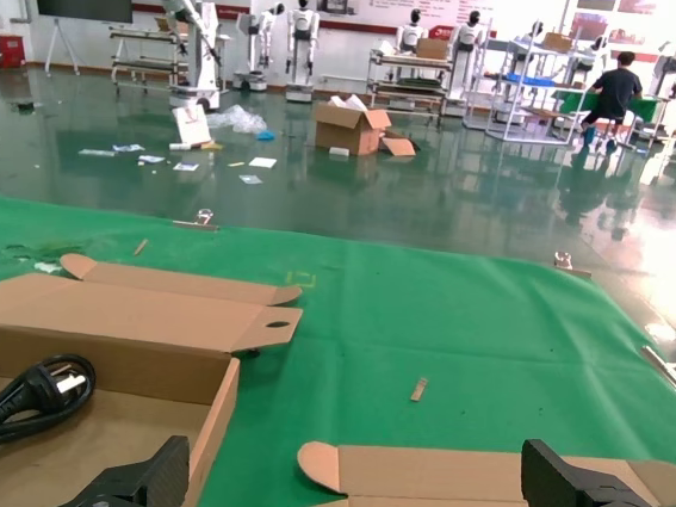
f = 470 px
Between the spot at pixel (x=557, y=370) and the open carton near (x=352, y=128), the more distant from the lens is the open carton near (x=352, y=128).
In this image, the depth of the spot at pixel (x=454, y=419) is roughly 0.42 metres.
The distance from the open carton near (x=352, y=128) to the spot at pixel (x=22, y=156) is 2.61 metres.
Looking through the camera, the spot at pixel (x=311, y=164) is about 3.90 metres away.
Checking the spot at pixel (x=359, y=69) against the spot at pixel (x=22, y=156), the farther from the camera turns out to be the spot at pixel (x=359, y=69).
